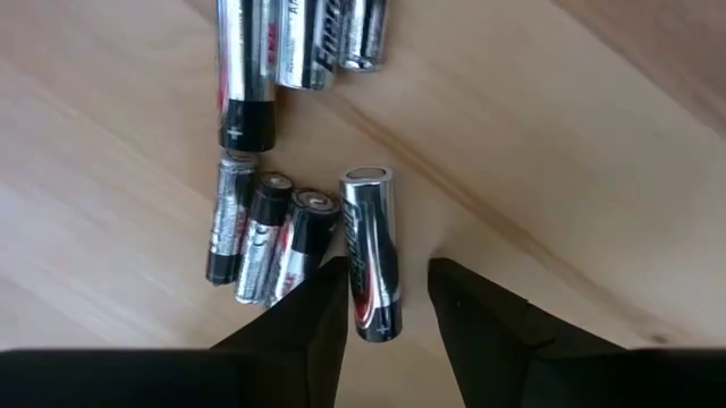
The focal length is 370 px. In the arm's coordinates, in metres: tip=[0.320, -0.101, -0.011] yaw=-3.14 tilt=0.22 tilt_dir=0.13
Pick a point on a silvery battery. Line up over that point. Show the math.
Silvery battery: pixel (309, 22)
Where the gripper would land: (400, 271)
Offset right in the image ≈ -0.020 m
Offset up in the image ≈ 0.067 m
Image right, in the arm's axes = (cos(yaw), sin(yaw)) = (cos(-3.14), sin(-3.14)) = (-1.000, -0.002)
Image up, in the arm's axes = (-sin(yaw), cos(yaw)) = (0.002, -1.000)
Move = offset right × image right + offset up × image up = -0.020 × (-1.000, -0.002) + 0.067 × (0.002, -1.000) = (0.020, -0.067) m
Target = tip + move = (0.320, -0.101) + (0.020, -0.067) = (0.340, -0.168) m
Distance to move = √(0.020² + (-0.067)²) = 0.070 m
Already lined up (within 0.02 m)? 0.070 ≥ 0.02, so no
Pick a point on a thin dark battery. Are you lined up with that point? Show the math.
Thin dark battery: pixel (238, 163)
Where the gripper would land: (400, 271)
Offset right in the image ≈ -0.043 m
Offset up in the image ≈ 0.034 m
Image right, in the arm's axes = (cos(yaw), sin(yaw)) = (cos(-3.14), sin(-3.14)) = (-1.000, -0.002)
Image up, in the arm's axes = (-sin(yaw), cos(yaw)) = (0.002, -1.000)
Move = offset right × image right + offset up × image up = -0.043 × (-1.000, -0.002) + 0.034 × (0.002, -1.000) = (0.043, -0.034) m
Target = tip + move = (0.320, -0.101) + (0.043, -0.034) = (0.363, -0.135) m
Distance to move = √(0.043² + (-0.034)²) = 0.055 m
Lined up (within 0.02 m)? 0.055 ≥ 0.02, so no
